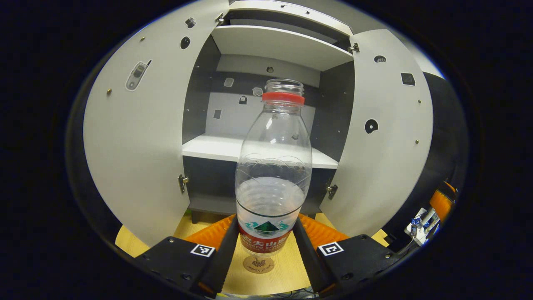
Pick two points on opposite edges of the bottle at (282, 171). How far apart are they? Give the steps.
True size ≈ 5.6 cm
Edge pixels: (237, 166), (311, 175)
Apparent size = √((311 - 237)² + (175 - 166)²) = 75 px
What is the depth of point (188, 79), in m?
0.238
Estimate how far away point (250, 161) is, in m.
0.089
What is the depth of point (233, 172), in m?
0.553
